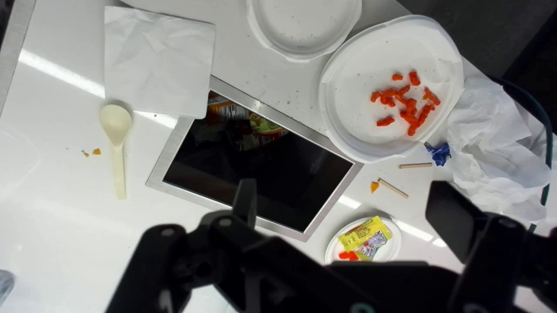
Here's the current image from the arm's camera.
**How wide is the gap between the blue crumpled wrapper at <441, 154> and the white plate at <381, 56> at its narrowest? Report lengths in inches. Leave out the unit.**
0.8

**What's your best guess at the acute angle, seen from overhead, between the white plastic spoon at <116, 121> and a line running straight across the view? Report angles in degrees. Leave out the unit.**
75

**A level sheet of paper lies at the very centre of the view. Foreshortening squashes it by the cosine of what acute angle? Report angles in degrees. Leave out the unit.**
30

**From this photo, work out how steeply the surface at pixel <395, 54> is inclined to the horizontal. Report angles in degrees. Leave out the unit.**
7

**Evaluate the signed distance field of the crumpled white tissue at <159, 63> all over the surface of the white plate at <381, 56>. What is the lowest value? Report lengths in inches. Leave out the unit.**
5.7

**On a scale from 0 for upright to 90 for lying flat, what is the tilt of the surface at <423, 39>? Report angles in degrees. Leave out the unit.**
46

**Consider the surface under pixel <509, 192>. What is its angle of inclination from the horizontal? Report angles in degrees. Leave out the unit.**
17

